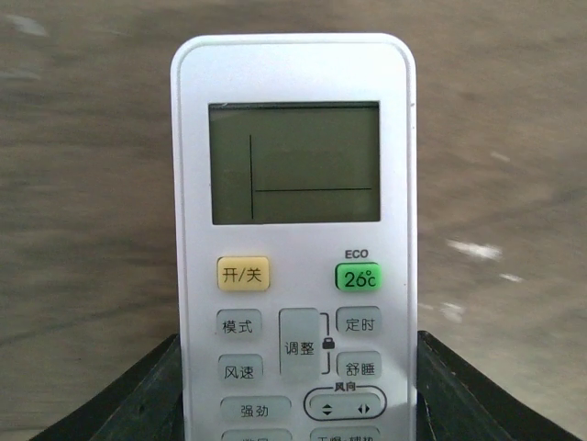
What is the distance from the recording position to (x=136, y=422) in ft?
0.207

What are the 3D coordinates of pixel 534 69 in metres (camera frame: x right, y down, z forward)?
(0.072, -0.047, 0.108)

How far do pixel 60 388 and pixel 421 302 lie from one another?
0.103m

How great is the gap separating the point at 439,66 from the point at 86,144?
100 millimetres

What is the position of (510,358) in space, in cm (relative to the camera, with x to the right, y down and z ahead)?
(6.8, 4.3, 11.3)

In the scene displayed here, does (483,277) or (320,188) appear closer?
(320,188)

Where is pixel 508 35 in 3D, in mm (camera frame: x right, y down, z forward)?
(63, -56, 107)

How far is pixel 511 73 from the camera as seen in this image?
0.107 m

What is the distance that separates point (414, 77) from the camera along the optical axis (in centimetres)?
7.9

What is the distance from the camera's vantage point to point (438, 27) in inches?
4.07

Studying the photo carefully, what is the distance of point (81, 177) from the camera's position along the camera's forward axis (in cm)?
9.2

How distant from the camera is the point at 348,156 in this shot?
79 mm

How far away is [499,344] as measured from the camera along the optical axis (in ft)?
0.367

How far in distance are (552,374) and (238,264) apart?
110 mm

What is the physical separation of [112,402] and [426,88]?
0.107 m

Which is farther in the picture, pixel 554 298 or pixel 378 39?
pixel 554 298

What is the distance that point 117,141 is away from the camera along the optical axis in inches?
3.66

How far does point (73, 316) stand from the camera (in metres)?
0.094

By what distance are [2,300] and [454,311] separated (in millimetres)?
125

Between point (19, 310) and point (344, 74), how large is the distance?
0.099 meters
